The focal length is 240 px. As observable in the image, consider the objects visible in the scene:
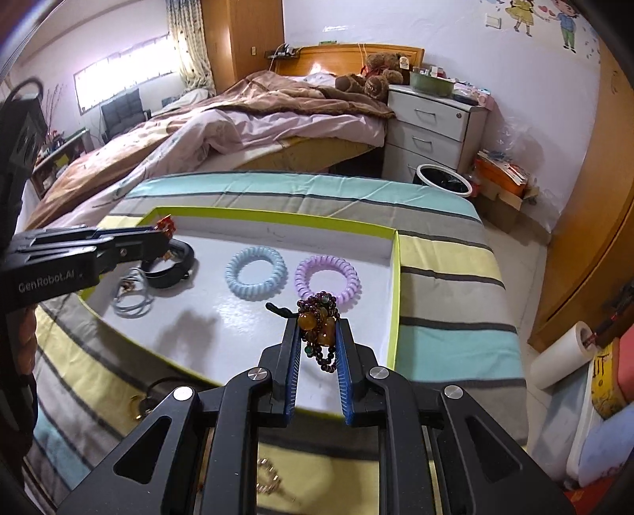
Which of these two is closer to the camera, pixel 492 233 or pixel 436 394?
pixel 436 394

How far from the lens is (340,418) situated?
0.11m

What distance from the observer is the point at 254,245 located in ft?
0.78

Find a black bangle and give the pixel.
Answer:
(178, 267)

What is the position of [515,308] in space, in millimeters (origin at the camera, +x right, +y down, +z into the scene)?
(808, 171, 726)

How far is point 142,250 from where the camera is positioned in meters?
0.13

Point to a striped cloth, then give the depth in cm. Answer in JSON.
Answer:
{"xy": [444, 285], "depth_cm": 19.5}

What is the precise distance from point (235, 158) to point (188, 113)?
108.9 centimetres

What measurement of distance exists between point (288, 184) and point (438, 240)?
202 mm

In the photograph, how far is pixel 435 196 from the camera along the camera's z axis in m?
0.28

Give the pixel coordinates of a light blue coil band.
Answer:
[256, 272]

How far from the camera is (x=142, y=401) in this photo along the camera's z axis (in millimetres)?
130

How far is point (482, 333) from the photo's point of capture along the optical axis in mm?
158

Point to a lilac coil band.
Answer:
(327,279)

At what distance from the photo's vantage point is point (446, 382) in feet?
0.45

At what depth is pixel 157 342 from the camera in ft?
0.54

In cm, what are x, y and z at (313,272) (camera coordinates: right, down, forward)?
(-0.1, 0.6, 20.8)

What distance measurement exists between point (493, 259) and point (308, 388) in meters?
0.23

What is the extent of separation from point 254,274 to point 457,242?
0.21 metres

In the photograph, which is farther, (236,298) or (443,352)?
(236,298)

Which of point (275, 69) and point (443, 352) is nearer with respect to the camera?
point (443, 352)

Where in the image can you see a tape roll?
(563, 353)
